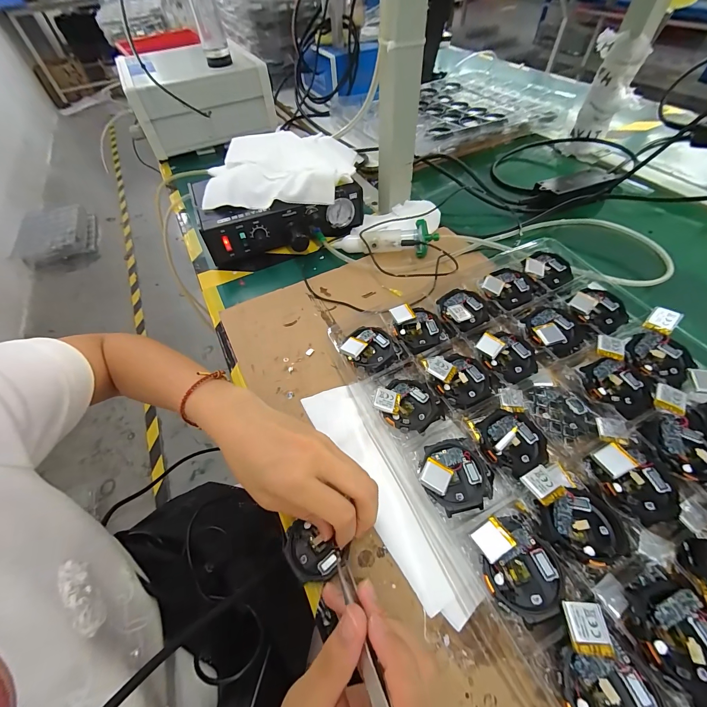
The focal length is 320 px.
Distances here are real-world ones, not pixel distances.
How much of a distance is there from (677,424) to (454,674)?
0.26 meters

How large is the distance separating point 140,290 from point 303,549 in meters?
1.85

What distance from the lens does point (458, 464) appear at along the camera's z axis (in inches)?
10.06

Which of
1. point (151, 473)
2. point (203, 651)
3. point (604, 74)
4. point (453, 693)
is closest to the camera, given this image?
point (453, 693)

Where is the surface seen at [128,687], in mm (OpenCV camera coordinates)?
(-118, 176, 169)

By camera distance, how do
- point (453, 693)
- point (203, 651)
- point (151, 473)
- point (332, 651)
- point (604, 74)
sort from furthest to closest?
point (151, 473), point (604, 74), point (203, 651), point (453, 693), point (332, 651)

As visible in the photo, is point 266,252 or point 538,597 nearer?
point 538,597

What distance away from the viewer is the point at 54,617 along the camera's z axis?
18.9cm

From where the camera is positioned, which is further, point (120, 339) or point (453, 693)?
point (120, 339)

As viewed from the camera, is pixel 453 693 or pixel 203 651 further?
pixel 203 651

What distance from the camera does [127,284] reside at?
174.0cm

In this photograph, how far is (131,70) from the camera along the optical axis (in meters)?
0.66

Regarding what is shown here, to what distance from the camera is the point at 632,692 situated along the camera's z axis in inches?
7.00

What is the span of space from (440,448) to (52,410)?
31.1cm

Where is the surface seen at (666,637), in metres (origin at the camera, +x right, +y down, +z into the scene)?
(0.186, 0.169, 0.190)

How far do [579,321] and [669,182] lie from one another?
488 mm

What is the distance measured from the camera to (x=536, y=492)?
229 mm

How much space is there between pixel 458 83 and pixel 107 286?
190.0 centimetres

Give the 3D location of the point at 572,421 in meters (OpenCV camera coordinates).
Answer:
(0.199, 0.062, 0.290)

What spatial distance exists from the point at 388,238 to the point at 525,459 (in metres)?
0.33

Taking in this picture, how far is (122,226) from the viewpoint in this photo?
2021mm

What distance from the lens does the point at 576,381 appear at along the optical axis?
0.30m

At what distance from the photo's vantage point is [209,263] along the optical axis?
497 mm
